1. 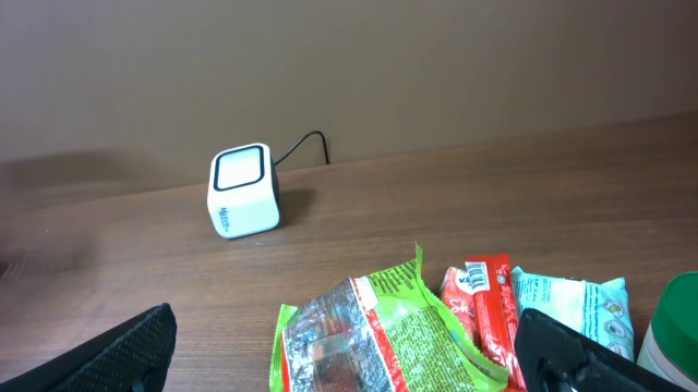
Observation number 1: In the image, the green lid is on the right.
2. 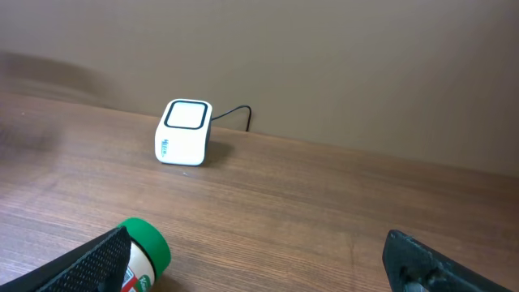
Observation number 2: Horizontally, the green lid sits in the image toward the left.
